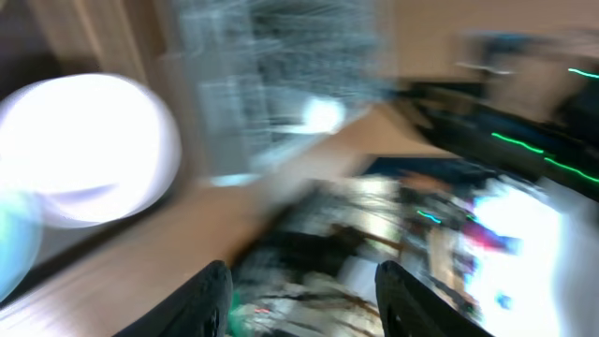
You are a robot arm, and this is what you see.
### the depth at the spot at (x=145, y=119) in cm? Round it.
28

### Work out how far the spot at (x=280, y=137) is from the camera's viewpoint. Report lengths in cm. Round it.
50

### Which is more close to camera, the spot at (x=346, y=166) or the spot at (x=87, y=168)?
spot at (x=87, y=168)

### which one is more distant the spot at (x=133, y=251) or the spot at (x=294, y=206)
spot at (x=294, y=206)

### Find the depth of the spot at (x=299, y=159). Report lengths in cm. Round it.
59

### How far off is the spot at (x=346, y=166) from the spot at (x=280, y=137) in cm? Round it.
32

